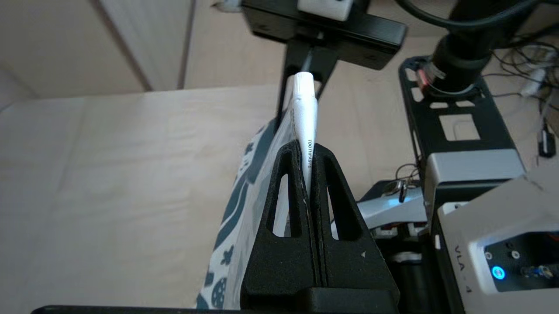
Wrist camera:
Query: dist the point at (541, 60) to the point at (498, 87) (millimetres)?
Result: Approx. 271 millimeters
Query: What's the depth to the point at (170, 267) (millimetres)?
Result: Approx. 247 millimeters
Query: Depth order question: does the point at (300, 151) come after the point at (471, 171) going away from the camera?
Result: No
Query: Camera distance of the point at (24, 39) (millimetres)?
Result: Approx. 269 millimeters
Query: is the point at (498, 87) closer than 700 millimeters to the camera
Result: No
